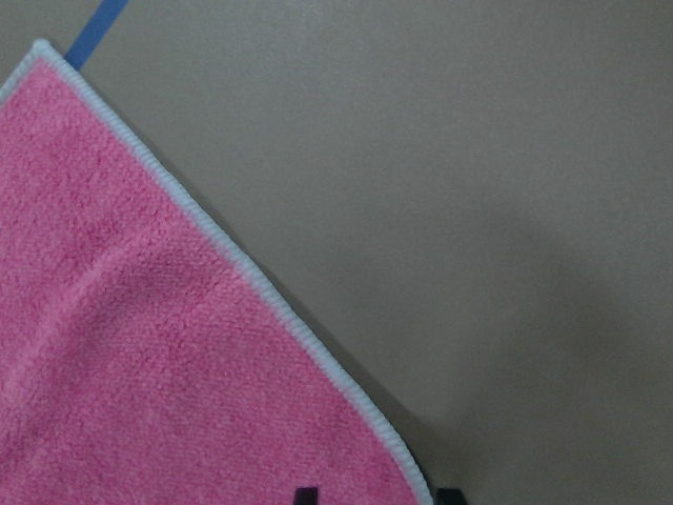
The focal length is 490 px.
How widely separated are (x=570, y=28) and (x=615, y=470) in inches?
5.58

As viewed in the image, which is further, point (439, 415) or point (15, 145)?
point (15, 145)

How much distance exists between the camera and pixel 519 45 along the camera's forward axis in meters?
0.161

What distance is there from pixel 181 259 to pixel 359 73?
9.5 cm

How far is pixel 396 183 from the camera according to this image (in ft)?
0.554

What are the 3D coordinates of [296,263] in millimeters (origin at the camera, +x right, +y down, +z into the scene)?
(-15, 5, 176)

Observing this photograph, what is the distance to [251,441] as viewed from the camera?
0.570 feet

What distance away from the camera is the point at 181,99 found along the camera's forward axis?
0.188 m

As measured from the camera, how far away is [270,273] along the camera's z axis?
7.01 inches

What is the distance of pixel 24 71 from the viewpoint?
205 millimetres

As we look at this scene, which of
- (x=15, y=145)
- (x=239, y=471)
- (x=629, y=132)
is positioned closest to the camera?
(x=629, y=132)

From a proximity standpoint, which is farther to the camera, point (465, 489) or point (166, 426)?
point (166, 426)

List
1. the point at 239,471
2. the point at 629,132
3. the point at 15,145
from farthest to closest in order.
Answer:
the point at 15,145 → the point at 239,471 → the point at 629,132

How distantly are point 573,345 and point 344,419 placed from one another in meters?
0.079

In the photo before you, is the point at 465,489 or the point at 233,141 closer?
the point at 465,489

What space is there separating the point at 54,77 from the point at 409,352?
0.182 metres

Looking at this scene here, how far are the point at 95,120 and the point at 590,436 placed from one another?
0.214 m

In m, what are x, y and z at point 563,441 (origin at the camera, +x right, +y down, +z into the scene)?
(0.072, 0.061, 0.154)

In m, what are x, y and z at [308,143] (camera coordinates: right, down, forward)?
(-0.010, -0.039, 0.176)

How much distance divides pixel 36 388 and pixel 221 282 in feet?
0.305

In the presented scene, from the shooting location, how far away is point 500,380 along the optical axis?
159 millimetres

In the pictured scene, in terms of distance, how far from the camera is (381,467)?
0.164 m

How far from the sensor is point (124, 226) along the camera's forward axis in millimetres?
192
